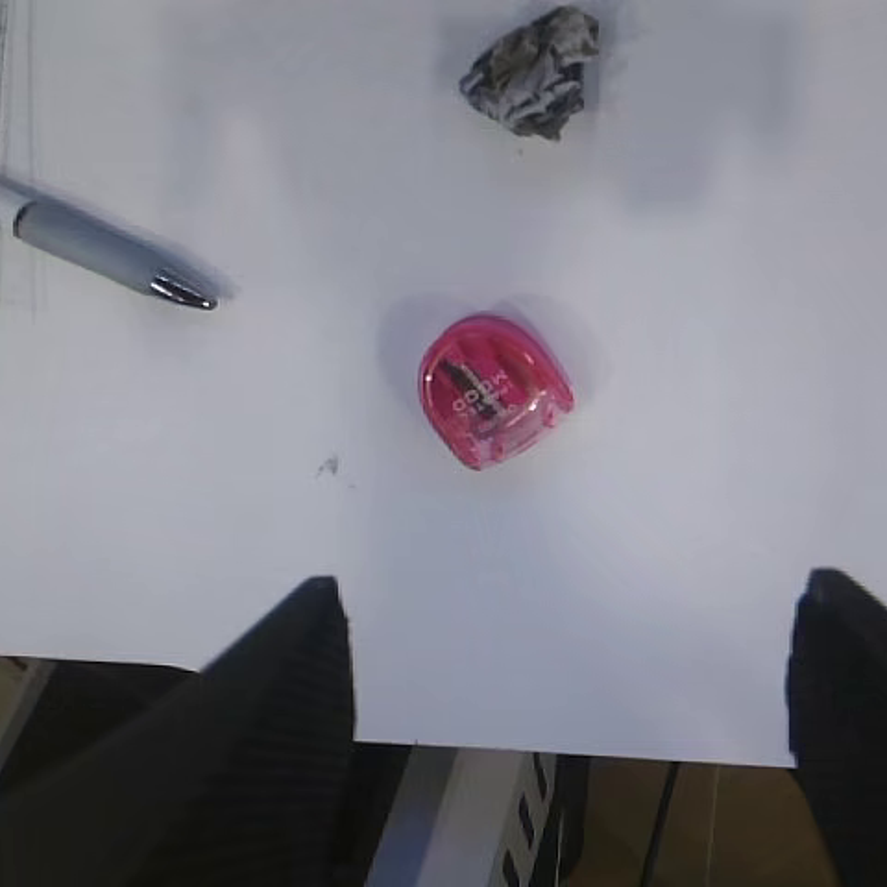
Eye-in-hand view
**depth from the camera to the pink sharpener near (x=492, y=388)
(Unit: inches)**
9.8

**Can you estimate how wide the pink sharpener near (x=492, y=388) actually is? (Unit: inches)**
1.5

